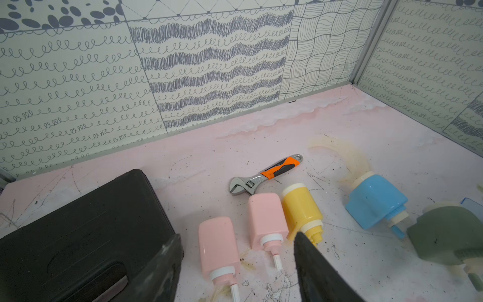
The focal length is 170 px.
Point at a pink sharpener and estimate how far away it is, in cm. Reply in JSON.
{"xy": [269, 230], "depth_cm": 25.0}
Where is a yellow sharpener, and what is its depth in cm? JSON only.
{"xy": [302, 213], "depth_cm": 26.3}
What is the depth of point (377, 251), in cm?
29.9
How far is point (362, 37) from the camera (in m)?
0.632
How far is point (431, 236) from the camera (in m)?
0.274
